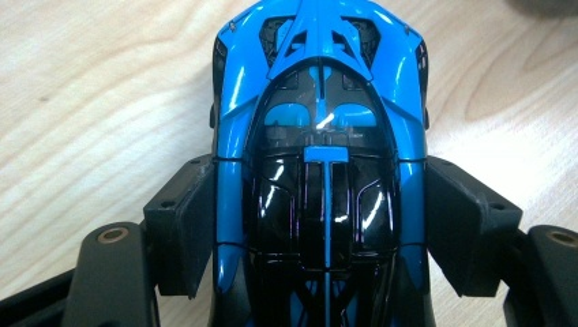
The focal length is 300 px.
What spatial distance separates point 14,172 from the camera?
5.21 inches

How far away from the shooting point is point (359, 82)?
0.257ft

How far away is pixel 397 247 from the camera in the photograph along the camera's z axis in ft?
0.250

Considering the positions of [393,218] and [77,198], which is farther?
[77,198]

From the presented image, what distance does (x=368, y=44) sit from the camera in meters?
0.081

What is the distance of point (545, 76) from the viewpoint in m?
0.140

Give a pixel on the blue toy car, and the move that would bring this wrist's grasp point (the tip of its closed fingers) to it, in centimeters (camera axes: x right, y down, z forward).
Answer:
(321, 136), offset (-0.1, -1.4, -3.8)

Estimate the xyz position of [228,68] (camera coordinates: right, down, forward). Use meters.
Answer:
(-0.017, -0.026, 0.081)

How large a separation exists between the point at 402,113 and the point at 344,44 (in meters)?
0.025

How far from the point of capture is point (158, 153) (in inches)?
5.27

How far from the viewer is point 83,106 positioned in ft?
0.448

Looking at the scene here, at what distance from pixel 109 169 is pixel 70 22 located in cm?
7.7

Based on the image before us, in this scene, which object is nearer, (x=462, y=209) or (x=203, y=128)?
(x=462, y=209)

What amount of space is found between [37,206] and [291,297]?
0.127 m

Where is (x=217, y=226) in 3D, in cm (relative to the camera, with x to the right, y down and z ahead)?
(-2.0, 1.7, 8.1)

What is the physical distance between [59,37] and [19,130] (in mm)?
48

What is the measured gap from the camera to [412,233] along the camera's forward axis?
7.9 centimetres
